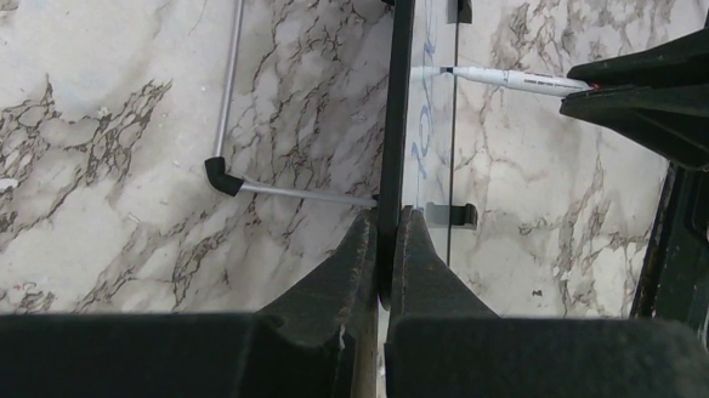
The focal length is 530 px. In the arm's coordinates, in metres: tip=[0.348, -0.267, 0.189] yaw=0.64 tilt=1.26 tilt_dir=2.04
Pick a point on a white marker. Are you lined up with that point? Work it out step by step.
White marker: at (567, 87)
Where the gripper would land if lowered vertically: (258, 283)
Gap right in the picture ≈ 0.123 m
Gap up in the picture ≈ 0.093 m
Picture right, in the arm's axes = (cos(yaw), sin(yaw)) = (cos(0.64), sin(0.64)) = (0.802, 0.597)
Picture up, in the arm's axes = (-sin(yaw), cos(yaw)) = (-0.597, 0.802)
Move = gap right × picture right + gap up × picture up = 0.123 × (0.802, 0.597) + 0.093 × (-0.597, 0.802) = (0.043, 0.148) m
Goal = tip + move = (0.348, -0.267) + (0.043, 0.148) = (0.391, -0.119) m
Distance to move = √(0.043² + 0.148²) = 0.154 m
Lined up (within 0.02 m)? 0.154 ≥ 0.02, so no
